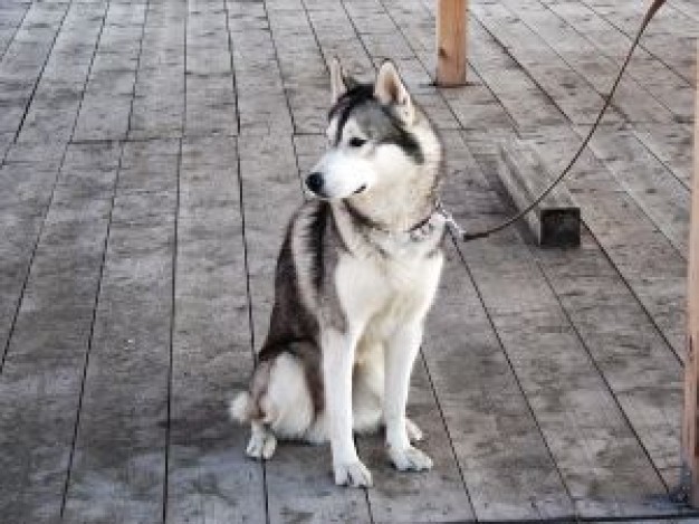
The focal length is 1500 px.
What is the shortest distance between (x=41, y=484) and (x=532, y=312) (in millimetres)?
1741

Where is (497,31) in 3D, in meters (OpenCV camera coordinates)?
(0.87, -1.34, 8.78)

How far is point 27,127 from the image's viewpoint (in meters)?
6.93

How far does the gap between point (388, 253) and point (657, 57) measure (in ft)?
16.0

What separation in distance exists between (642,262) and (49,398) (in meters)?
2.12

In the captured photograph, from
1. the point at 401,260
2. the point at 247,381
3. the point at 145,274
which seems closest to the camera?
the point at 401,260

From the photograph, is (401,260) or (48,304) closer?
(401,260)

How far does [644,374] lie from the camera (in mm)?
4246

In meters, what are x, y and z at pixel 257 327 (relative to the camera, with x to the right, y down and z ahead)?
(-0.28, 0.20, 4.63)

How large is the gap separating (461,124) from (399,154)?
11.2 ft

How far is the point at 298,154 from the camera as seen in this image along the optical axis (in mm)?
6426

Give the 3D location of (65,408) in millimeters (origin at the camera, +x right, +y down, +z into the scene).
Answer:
(-775, 399, 4094)

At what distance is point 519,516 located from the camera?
11.4 ft

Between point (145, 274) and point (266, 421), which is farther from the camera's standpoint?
point (145, 274)

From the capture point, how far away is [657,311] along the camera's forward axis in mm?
4711

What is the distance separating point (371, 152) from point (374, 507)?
831 millimetres

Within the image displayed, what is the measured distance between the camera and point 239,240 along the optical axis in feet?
17.8

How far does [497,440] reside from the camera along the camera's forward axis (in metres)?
3.87

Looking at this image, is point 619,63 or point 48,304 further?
point 619,63

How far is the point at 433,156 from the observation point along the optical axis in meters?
3.53

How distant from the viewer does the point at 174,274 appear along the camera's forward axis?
5109 mm

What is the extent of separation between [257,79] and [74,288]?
9.78 ft

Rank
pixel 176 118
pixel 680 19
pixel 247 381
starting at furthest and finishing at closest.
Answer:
pixel 680 19, pixel 176 118, pixel 247 381
